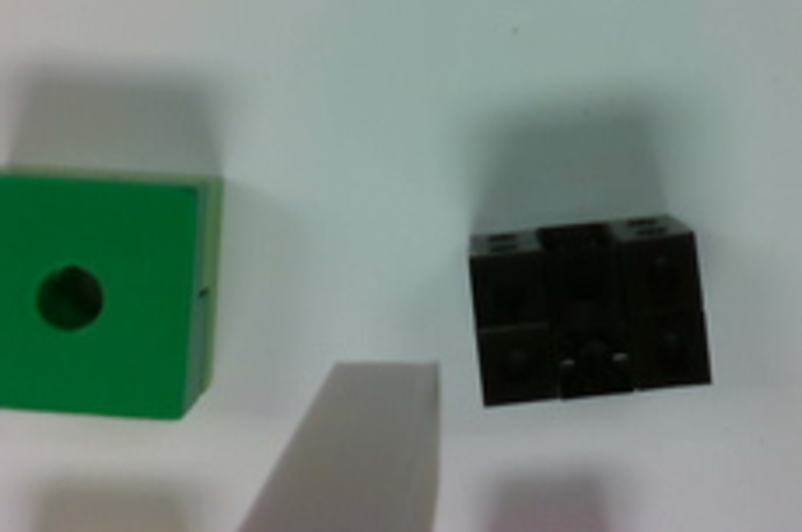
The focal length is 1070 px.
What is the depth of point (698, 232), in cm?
30.4
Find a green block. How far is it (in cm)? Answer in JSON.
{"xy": [82, 271], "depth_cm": 29.3}
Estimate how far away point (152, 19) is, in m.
0.298
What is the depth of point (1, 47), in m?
0.298
